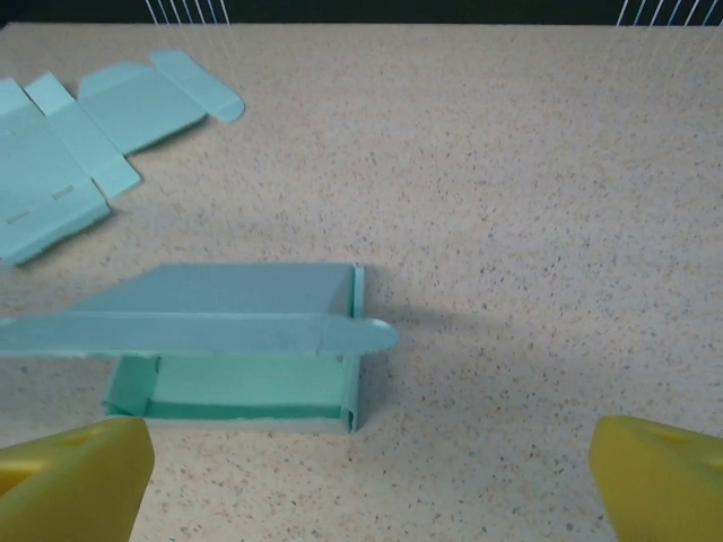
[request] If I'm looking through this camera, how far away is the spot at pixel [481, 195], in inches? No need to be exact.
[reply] 15 in.
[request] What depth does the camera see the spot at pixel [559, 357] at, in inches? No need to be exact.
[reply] 12 in.
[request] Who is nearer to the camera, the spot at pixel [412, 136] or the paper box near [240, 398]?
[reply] The paper box near [240, 398].
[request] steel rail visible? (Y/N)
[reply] N.
